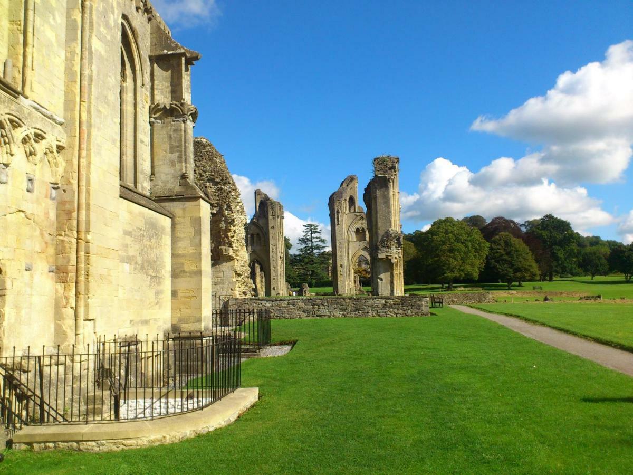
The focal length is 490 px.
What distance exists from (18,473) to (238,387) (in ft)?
13.6

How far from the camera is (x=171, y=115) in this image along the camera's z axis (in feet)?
38.7

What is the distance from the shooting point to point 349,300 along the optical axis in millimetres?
23922

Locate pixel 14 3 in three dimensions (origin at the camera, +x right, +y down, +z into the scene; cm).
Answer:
(-408, -315, 661)

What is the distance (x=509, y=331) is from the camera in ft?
52.7

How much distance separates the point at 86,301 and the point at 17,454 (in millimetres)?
2295

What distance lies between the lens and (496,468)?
4828 millimetres

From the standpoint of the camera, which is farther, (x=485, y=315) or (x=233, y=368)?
(x=485, y=315)

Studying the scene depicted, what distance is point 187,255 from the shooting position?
11.0m

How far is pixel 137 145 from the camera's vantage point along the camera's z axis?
11.2 metres

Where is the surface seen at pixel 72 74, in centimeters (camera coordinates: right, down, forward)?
(-360, -241, 721)

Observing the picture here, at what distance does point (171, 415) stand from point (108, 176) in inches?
151

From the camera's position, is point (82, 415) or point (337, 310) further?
point (337, 310)

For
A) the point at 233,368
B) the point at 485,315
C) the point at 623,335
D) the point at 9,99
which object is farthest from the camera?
the point at 485,315

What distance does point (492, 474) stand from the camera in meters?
4.69

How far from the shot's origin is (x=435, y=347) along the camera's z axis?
12.5m

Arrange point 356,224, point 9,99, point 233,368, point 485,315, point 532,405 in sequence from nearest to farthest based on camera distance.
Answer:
point 9,99
point 532,405
point 233,368
point 485,315
point 356,224

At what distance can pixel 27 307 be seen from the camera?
626 cm

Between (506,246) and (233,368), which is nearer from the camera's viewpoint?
(233,368)

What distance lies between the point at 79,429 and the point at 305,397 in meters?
3.60

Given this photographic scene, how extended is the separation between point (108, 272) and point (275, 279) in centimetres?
3947

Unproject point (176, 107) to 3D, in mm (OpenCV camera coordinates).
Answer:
(-3342, -3102, 11719)

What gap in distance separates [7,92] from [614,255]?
81.6 meters
